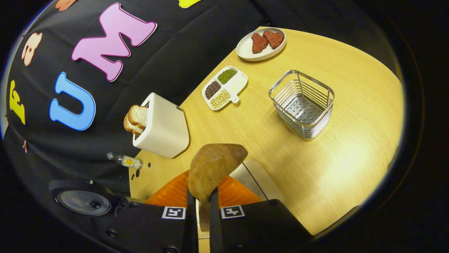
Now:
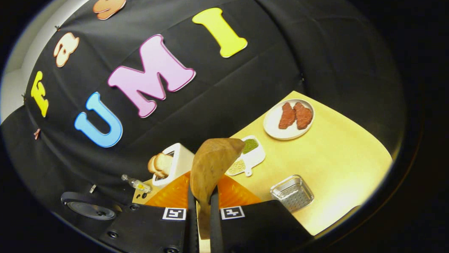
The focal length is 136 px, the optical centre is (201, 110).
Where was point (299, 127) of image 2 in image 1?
[273, 47]
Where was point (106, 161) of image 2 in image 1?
[89, 146]
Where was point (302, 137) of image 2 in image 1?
[281, 54]
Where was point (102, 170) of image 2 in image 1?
[90, 160]
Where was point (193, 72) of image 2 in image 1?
[155, 24]
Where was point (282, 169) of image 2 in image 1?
[272, 86]
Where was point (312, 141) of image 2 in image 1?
[292, 55]
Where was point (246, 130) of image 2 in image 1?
[222, 63]
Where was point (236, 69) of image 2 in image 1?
[197, 16]
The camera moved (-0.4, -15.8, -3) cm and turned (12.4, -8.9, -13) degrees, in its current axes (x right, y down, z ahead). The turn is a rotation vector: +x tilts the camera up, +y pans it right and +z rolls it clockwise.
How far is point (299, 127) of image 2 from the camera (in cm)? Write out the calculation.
In image 1: (273, 47)
Lens distortion: too large to triangulate
Depth by eye ~ 38.2 cm
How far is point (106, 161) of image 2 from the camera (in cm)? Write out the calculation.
In image 1: (89, 146)
Lens distortion: too large to triangulate
Depth by eye ~ 72.8 cm
